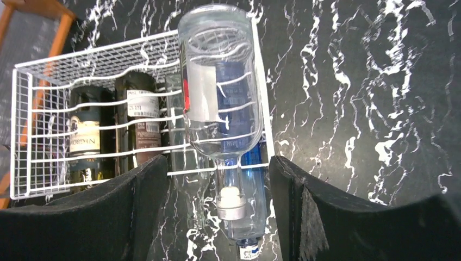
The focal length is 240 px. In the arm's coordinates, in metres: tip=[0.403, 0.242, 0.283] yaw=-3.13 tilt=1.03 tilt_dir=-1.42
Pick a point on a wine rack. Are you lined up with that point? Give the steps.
Wine rack: pixel (45, 77)
Spot straight below the gripper: (254, 164)
Gap right in the image: about -0.350 m
Gap up in the image: about 0.150 m
Image right, in the arm's axes = (cos(yaw), sin(yaw)) = (cos(-3.13), sin(-3.13)) = (-1.000, -0.012)
Image up, in the arm's axes = (-sin(yaw), cos(yaw)) = (0.012, -1.000)
Move = gap right * image right + gap up * image up = -0.350 * (-1.000, -0.012) + 0.150 * (0.012, -1.000) = (0.352, -0.146) m
Target = tip + move = (0.403, 0.242) + (0.352, -0.146) = (0.755, 0.096) m
Length of the move = sqrt(0.352^2 + (-0.146)^2) = 0.381 m
Lined up (within 0.02 m)? 0.381 >= 0.02, so no
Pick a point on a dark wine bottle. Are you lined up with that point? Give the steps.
Dark wine bottle: pixel (90, 142)
Spot straight below the gripper: (254, 164)
Gap right in the image: about -0.277 m
Gap up in the image: about 0.039 m
Image right, in the arm's axes = (cos(yaw), sin(yaw)) = (cos(-3.13), sin(-3.13)) = (-1.000, -0.012)
Image up, in the arm's axes = (-sin(yaw), cos(yaw)) = (0.012, -1.000)
Move = gap right * image right + gap up * image up = -0.277 * (-1.000, -0.012) + 0.039 * (0.012, -1.000) = (0.277, -0.036) m
Target = tip + move = (0.403, 0.242) + (0.277, -0.036) = (0.680, 0.206) m
Length of the move = sqrt(0.277^2 + (-0.036)^2) = 0.279 m
Lined up (within 0.02 m)? 0.279 >= 0.02, so no
